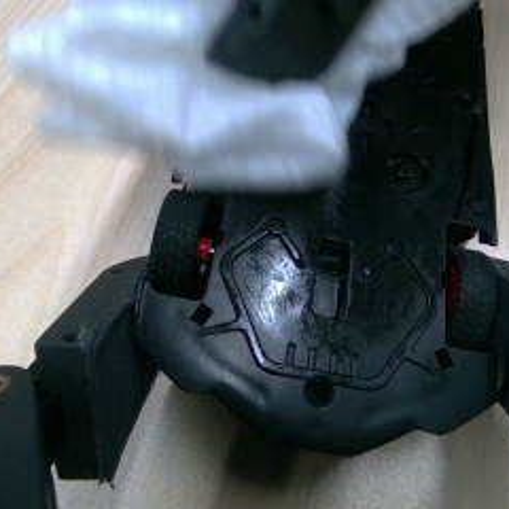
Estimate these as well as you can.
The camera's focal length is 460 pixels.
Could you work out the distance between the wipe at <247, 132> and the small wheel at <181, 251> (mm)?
24
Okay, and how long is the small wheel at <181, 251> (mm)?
19
